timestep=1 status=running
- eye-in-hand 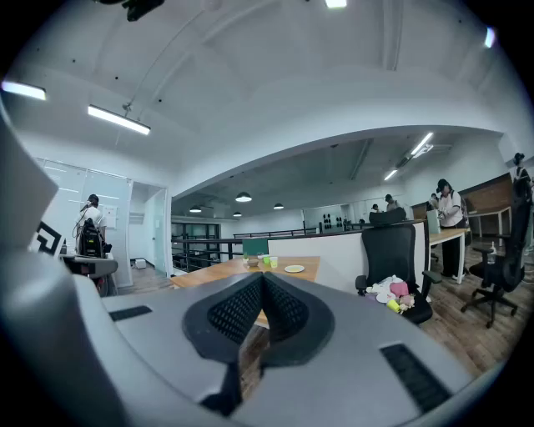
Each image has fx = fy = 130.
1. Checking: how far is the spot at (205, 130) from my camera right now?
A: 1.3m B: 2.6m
B
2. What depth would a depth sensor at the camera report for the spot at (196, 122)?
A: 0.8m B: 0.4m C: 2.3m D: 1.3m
C
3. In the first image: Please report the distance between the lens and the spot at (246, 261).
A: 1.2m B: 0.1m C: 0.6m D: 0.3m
A
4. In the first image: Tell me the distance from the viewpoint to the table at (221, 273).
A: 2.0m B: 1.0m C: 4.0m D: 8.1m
B
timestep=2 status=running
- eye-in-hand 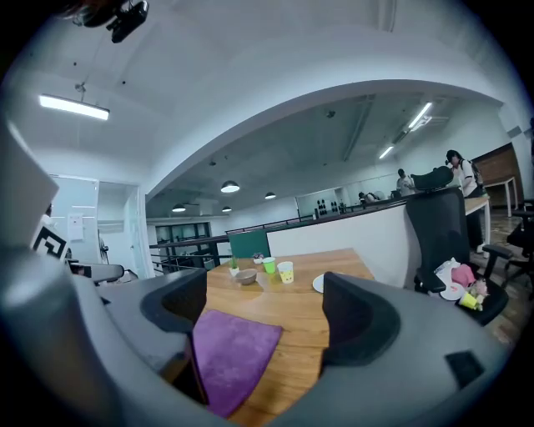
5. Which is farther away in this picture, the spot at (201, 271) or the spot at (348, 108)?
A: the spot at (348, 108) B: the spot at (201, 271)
A
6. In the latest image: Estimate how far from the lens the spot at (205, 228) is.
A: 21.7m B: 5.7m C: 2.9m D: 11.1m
B
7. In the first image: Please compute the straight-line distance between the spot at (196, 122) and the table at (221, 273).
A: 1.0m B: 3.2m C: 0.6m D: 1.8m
B
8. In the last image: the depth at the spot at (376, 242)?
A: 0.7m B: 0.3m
A
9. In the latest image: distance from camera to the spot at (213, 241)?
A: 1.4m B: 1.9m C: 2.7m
A
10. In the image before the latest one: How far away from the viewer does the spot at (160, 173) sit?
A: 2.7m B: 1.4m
A
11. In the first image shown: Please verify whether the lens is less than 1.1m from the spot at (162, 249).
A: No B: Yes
A
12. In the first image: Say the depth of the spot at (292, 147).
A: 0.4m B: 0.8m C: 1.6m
C
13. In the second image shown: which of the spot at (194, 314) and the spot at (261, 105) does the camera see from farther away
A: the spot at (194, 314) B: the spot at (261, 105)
B
